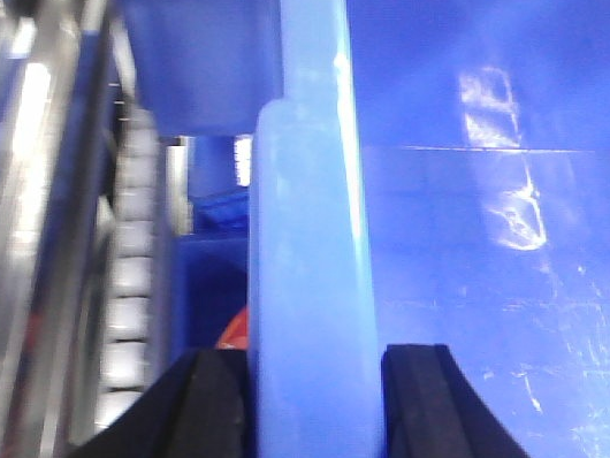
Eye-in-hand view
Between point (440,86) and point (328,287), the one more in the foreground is point (328,287).
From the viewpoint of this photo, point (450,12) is 246 mm away.
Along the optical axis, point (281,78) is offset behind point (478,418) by 24 mm.
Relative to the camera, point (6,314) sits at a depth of 407 mm.
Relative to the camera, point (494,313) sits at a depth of 289 mm.
